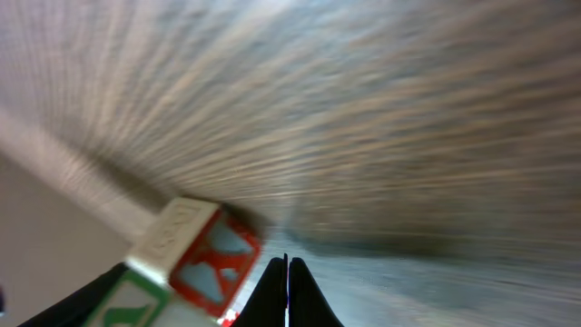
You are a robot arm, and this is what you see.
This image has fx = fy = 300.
Input: From point x=327, y=188, how far is point x=324, y=271? Measure in centimetres. A rough figure will do. Say it as you would aloud.
Output: five centimetres
Input: From point x=31, y=206, how far is point x=382, y=302? Measure in centimetres. A rough figure will do. Say it as you would aloud.
Output: sixty-five centimetres
Input: From point x=50, y=99, how far is point x=172, y=128? Measure in centimetres. A rough figure will do. Say it as you would aloud.
Output: seven centimetres
Input: Compute the depth of point x=142, y=123 in camera coordinates. Measure in centimetres. A rough figure will do. Say it as you would aloud.
Output: eight centimetres
Input: Camera distance of point x=172, y=128? Measure in centimetres. A rough figure will do. Say it as you would aloud.
Output: seven centimetres
Input: Can you tell how far point x=382, y=302 is from the camera? Measure in centimetres. A rough figure will do. Say it as you would aloud.
Output: ten centimetres
Input: In this picture, how far from the camera is point x=324, y=271? Measure in centimetres. A rough figure will do. Say it as you would aloud.
Output: ten centimetres
Input: what's the gap in depth from point x=50, y=99 to point x=31, y=206
Measure in centimetres. A rough figure will do. Say it as you would aloud.
Output: forty-two centimetres
